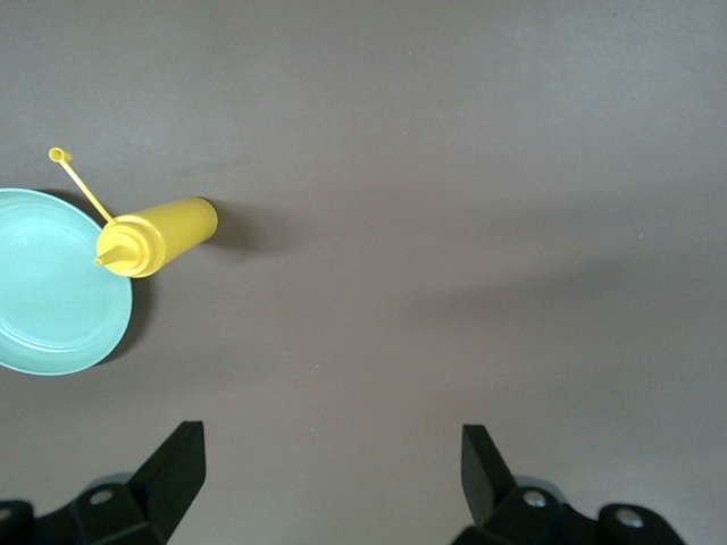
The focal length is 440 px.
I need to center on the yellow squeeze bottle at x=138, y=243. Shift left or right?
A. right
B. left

B

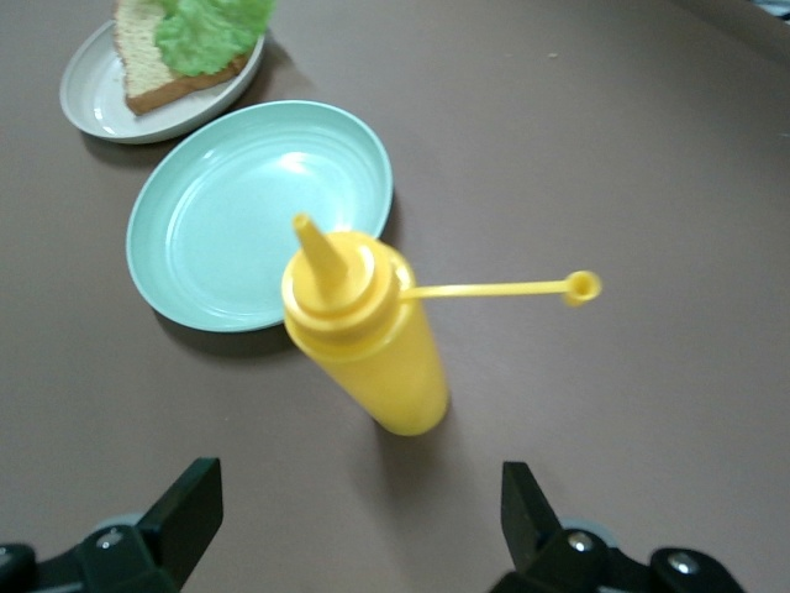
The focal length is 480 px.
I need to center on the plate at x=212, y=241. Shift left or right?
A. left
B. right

A

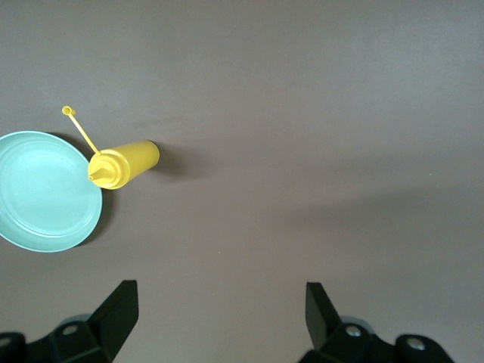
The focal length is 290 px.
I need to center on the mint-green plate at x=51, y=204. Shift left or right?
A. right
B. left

B

